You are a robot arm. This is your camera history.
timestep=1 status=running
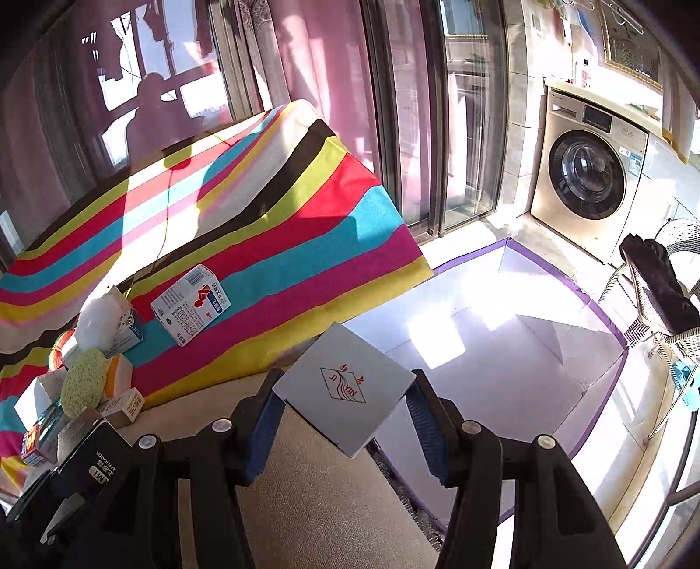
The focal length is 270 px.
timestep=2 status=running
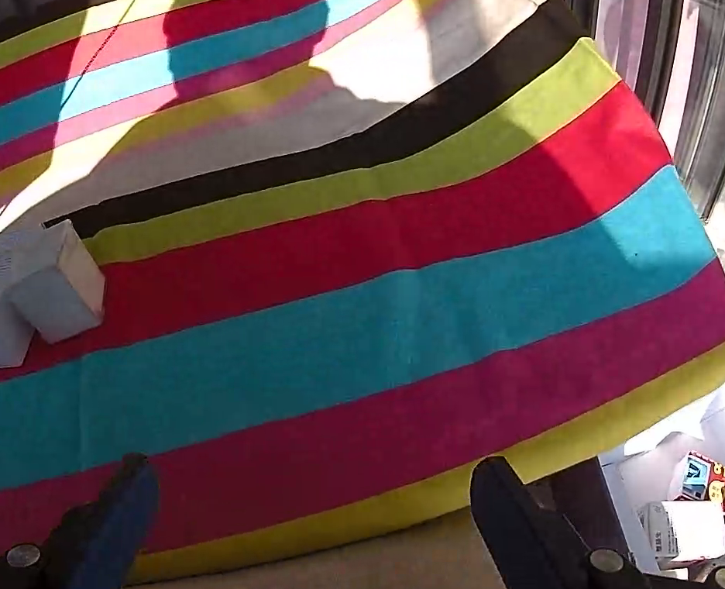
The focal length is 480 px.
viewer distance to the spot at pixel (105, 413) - 18 centimeters
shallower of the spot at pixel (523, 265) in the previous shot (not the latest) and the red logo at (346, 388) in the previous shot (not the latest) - the red logo at (346, 388) in the previous shot (not the latest)
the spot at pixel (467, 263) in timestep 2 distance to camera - 25 centimeters
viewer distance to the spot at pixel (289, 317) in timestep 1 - 24 centimeters
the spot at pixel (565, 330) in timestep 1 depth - 30 centimeters
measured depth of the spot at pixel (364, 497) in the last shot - 16 centimeters
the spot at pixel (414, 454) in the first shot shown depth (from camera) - 26 centimeters
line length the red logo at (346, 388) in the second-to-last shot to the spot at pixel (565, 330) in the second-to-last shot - 38 centimeters
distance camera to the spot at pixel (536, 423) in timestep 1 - 26 centimeters
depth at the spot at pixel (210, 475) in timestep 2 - 16 centimeters
